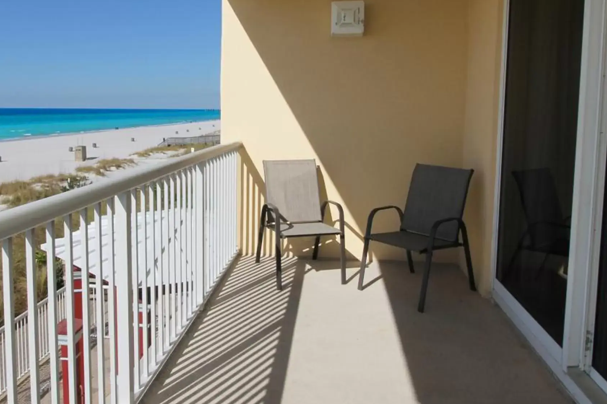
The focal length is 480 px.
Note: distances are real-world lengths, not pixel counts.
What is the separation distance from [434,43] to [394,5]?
43 centimetres

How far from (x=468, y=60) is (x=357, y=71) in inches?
32.2

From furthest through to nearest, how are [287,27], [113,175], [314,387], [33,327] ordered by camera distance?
[287,27]
[314,387]
[113,175]
[33,327]

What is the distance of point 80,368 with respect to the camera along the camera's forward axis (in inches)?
178

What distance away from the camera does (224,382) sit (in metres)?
2.18

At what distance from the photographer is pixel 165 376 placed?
2.22 meters

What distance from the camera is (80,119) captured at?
40.7m

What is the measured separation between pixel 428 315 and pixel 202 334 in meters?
1.34

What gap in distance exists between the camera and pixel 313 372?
2.35m

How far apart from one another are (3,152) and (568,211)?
834 inches

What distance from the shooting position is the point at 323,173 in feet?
13.1

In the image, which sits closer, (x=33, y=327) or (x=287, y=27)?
(x=33, y=327)

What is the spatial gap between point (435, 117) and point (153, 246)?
8.37 ft

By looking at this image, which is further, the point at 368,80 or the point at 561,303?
the point at 368,80

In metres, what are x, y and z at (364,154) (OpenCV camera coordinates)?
(0.47, -0.39, 3.97)

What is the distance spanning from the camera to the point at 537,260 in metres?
2.74

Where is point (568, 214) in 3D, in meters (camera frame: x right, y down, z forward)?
(1.15, 0.04, 2.36)

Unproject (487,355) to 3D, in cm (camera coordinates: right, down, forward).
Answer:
(88, 74, 263)

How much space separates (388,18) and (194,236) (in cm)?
230

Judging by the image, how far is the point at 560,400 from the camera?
2264mm

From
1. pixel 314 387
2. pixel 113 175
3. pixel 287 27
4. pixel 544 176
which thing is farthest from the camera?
pixel 287 27

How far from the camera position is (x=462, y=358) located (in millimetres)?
2588
